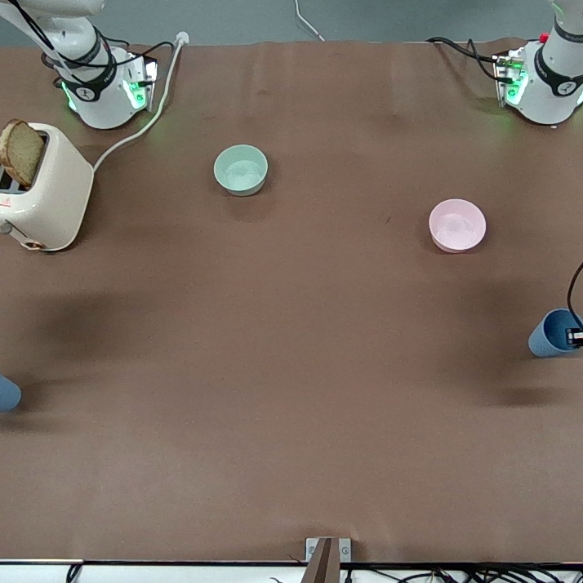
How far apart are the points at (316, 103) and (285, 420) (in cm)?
75.1
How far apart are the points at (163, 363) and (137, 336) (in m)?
0.085
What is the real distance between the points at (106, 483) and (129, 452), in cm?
6.6
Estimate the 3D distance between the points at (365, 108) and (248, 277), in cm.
50.5
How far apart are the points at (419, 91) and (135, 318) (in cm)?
85.8
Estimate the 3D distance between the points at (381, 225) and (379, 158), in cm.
17.5
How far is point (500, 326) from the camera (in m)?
1.106
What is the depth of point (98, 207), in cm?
123.2
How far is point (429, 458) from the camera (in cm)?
102.0
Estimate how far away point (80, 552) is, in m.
0.972
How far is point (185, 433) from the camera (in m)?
1.047
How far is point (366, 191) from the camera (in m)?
1.230
